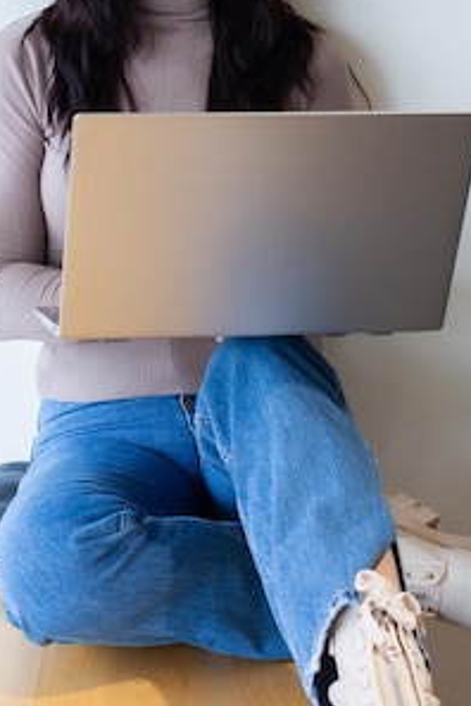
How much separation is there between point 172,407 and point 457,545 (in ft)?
1.15

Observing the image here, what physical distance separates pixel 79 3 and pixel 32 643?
0.70m

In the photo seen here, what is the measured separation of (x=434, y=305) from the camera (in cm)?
194

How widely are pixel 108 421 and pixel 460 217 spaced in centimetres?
49

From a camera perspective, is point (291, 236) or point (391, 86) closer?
point (291, 236)

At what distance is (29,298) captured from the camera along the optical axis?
2109 millimetres

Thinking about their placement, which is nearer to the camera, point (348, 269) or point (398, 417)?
point (348, 269)

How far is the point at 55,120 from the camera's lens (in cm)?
214

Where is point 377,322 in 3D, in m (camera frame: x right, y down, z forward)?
(0.14, -0.03, 1.93)

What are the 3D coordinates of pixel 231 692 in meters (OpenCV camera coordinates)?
(0.00, 0.35, 1.98)

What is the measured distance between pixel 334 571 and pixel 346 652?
0.07 metres

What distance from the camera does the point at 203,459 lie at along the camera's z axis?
6.87 ft

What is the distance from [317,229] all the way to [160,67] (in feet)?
1.44

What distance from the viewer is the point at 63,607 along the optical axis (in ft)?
6.38

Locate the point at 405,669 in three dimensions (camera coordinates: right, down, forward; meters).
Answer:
(0.15, 0.27, 1.69)

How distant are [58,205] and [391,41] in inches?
17.4

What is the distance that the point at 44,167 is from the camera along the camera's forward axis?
217 centimetres

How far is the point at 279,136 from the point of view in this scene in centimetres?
175

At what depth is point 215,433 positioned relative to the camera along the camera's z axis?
199cm

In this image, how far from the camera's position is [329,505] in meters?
1.79
